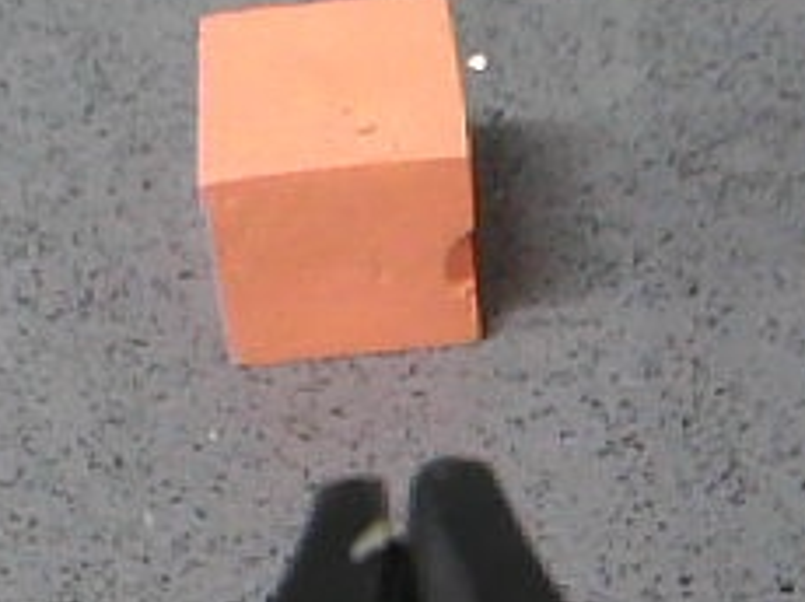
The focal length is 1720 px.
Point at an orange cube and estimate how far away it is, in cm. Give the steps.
Position in the image: (334, 138)
Endpoints: (318, 4), (353, 352)
Apparent size = √((353 − 318)² + (352 − 4)²) = 350 px
Real size ≈ 8.3 cm
Distance from the camera = focal length × real size / apparent size = 1720 × 8.3 / 350 = 40.8 cm
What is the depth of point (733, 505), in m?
0.372
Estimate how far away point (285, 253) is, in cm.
38.4
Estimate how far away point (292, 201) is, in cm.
37.4
